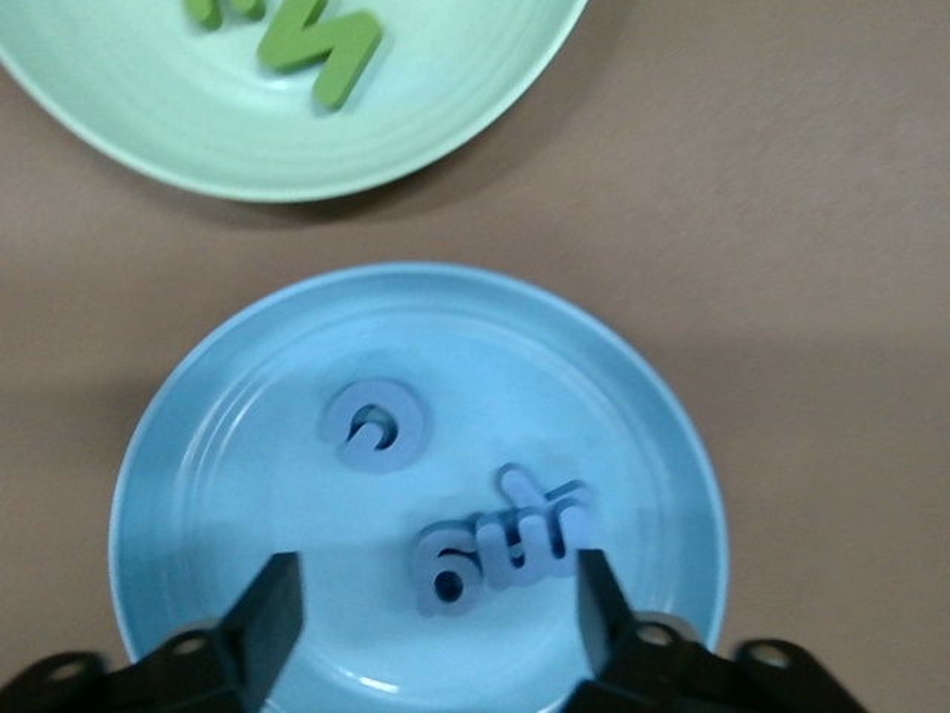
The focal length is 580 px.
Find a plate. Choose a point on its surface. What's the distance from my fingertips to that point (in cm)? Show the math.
Where the fingertips would meet: pixel (440, 568), depth: about 16.4 cm
Plate: pixel (232, 479), depth: about 20.4 cm
Forward = object depth - fingertip depth = 20.4 - 16.4 = 4.0 cm
Right of the fingertips: about -7.7 cm
Down from the fingertips: about -1.7 cm
Straight-line distance = sqrt(forward^2 + right^2 + down^2) = sqrt(4.0^2 + (-7.7)^2 + (-1.7)^2) = 8.8 cm
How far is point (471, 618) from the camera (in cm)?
21.3
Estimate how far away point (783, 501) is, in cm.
20.7
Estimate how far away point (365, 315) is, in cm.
19.6
